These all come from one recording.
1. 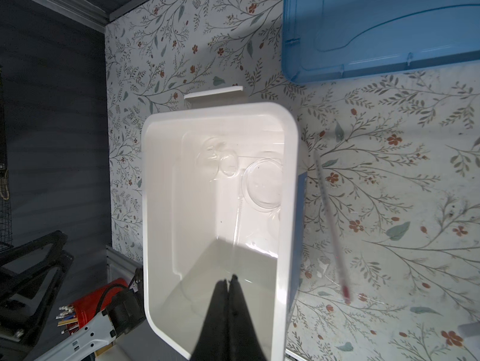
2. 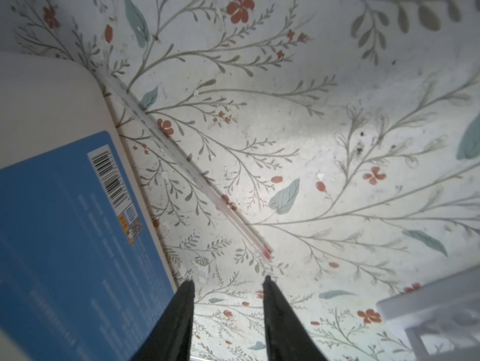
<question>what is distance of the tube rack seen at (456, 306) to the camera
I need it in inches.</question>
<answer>6.1 in</answer>
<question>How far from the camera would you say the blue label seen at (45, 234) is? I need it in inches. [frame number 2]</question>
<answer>3.9 in</answer>
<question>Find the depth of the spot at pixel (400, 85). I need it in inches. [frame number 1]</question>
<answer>11.0 in</answer>
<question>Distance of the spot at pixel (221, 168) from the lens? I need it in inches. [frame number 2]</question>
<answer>6.3 in</answer>
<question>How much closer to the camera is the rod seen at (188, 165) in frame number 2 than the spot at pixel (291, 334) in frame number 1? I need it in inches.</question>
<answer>9.1 in</answer>
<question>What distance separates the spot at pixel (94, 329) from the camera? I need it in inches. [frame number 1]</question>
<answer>17.0 in</answer>
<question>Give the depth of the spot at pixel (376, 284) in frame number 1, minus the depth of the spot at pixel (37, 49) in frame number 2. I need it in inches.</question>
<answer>6.7 in</answer>
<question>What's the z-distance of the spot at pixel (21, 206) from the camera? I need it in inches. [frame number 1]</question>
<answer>20.8 in</answer>
